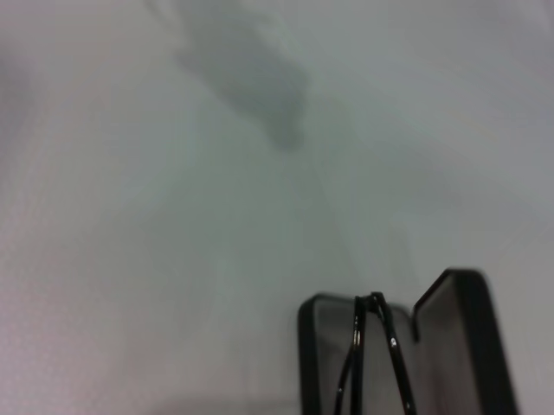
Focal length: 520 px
[request] what depth is the spot at pixel (285,363) at
Answer in cm.
[reply] 22.3
[request] How much is the distance from the spot at pixel (491,275) to the spot at pixel (76,292), in cm?
[reply] 22.8
[request] Check which of the spot at pixel (448,152) and the spot at pixel (156,22) is farther from the camera.
[reply] spot at pixel (448,152)
[request] The spot at pixel (76,292) or the spot at pixel (63,14), farther from camera?
[reply] spot at pixel (63,14)
[request] How far off is the spot at pixel (491,275) from whoever took this picture, in cm?
[reply] 30.8
[request] Compute the depth of the spot at pixel (410,212) in camera coordinates. Answer in cm.
[reply] 29.7
